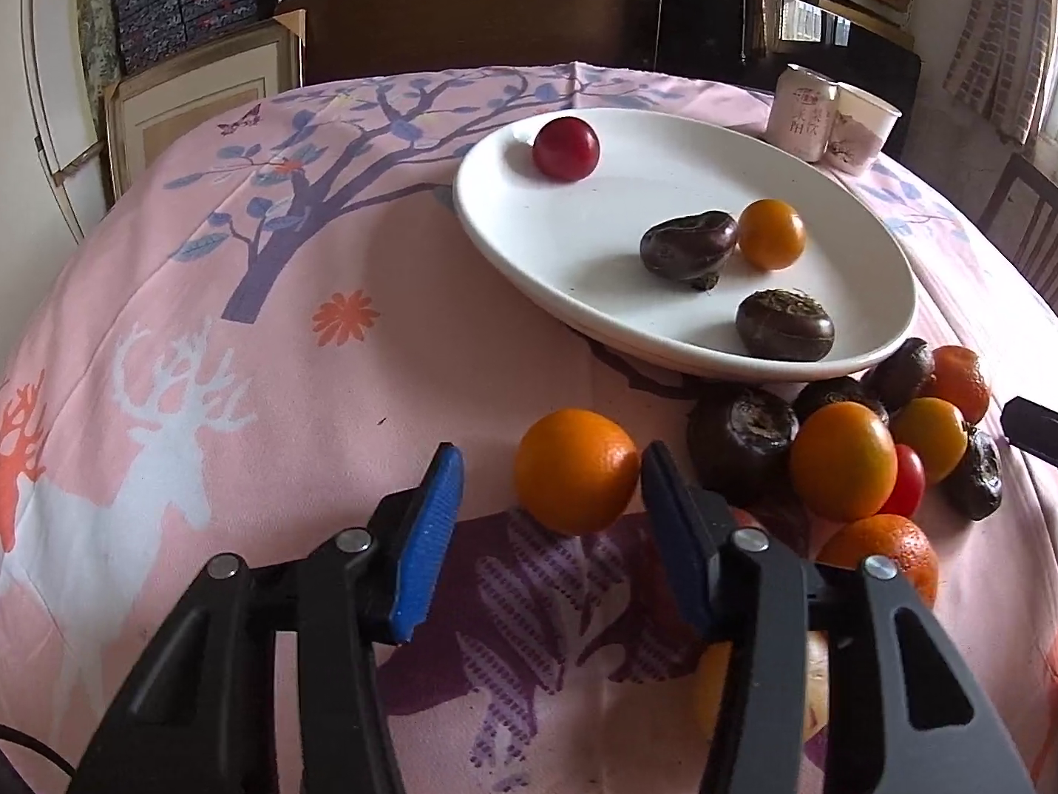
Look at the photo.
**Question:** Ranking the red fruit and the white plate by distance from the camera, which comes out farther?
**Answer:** The red fruit.

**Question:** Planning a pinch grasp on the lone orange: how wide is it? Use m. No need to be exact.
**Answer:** Approx. 0.03 meters.

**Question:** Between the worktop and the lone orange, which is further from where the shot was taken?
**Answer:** The worktop.

